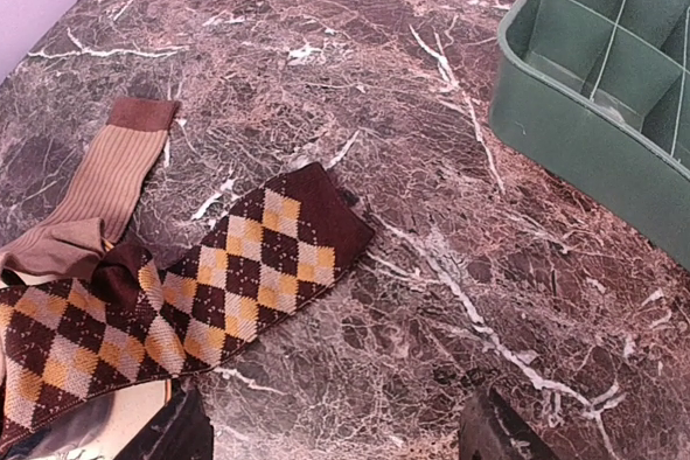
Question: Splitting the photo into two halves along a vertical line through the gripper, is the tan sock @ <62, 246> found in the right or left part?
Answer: left

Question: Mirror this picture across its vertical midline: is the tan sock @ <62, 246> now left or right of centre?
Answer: right

